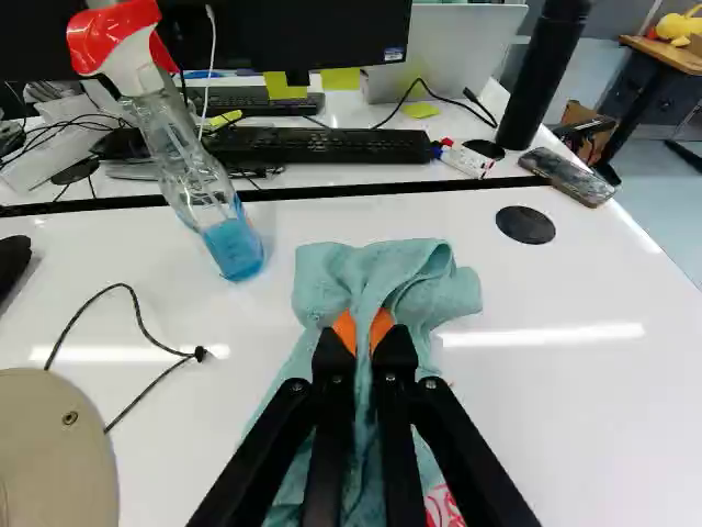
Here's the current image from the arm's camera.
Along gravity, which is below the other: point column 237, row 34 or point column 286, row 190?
point column 286, row 190
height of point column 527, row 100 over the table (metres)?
0.10 meters
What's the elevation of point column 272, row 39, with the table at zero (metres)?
0.18 meters
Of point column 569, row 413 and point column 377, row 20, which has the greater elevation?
point column 377, row 20
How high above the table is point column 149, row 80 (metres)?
0.22 meters
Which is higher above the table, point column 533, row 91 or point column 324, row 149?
point column 533, row 91
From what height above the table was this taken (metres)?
0.29 meters
